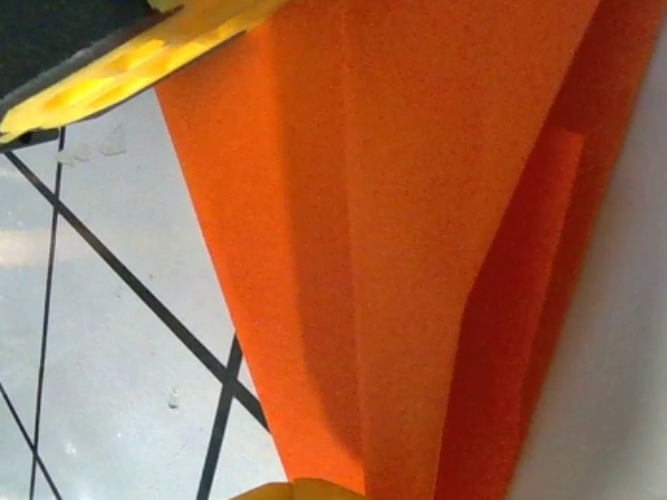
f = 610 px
Checking the point at x=440, y=462 against the point at x=78, y=169, the one with less depth is the point at x=440, y=462.
In camera coordinates, the point at x=367, y=369 has a depth of 9 cm.
Depth-wise, of the point at x=119, y=250 and the point at x=47, y=318, the nearer is the point at x=119, y=250.
distance from the point at x=47, y=318 to the point at x=119, y=250 is roughly 6 cm
The point at x=372, y=118 has a depth from the camera of 9 cm.
From the viewpoint of this photo, the point at x=528, y=154 is 7 cm away.
